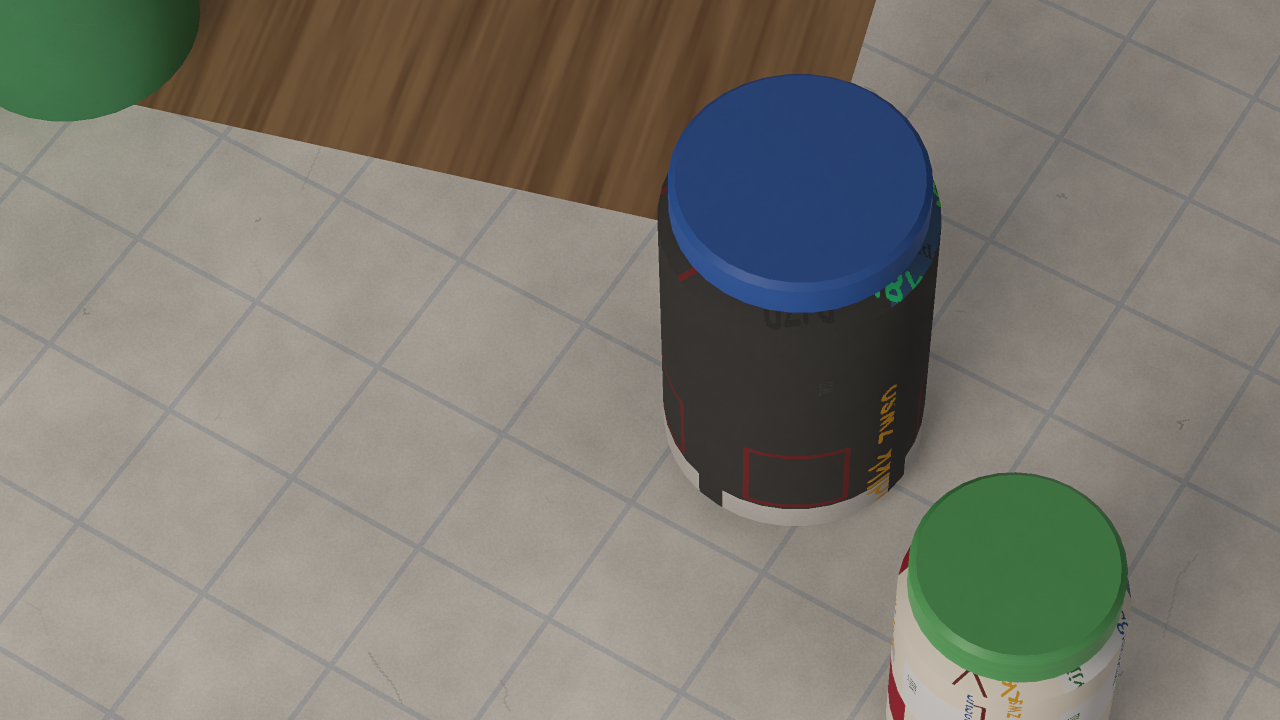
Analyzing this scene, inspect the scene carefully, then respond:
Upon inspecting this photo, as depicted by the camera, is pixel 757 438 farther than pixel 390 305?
No

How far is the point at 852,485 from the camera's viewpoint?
1.080 metres

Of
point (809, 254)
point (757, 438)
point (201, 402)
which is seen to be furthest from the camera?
point (201, 402)

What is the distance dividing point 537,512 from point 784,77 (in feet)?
0.577

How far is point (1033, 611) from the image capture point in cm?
96.7

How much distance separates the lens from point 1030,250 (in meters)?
1.156

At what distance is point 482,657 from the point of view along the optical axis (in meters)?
1.080

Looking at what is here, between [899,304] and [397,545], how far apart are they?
198 mm

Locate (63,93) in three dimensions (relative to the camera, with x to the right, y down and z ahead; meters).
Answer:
(-0.199, -0.092, 1.179)

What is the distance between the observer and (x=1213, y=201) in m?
1.165

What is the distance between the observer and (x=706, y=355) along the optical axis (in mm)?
1028

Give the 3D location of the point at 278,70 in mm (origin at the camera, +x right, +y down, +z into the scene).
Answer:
(-127, -102, 1203)

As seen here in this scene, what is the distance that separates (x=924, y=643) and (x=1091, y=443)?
0.159 meters

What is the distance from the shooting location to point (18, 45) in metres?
1.157

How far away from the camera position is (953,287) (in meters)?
1.149

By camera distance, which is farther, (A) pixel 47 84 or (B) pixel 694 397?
(A) pixel 47 84

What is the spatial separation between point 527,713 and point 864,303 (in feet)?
0.580
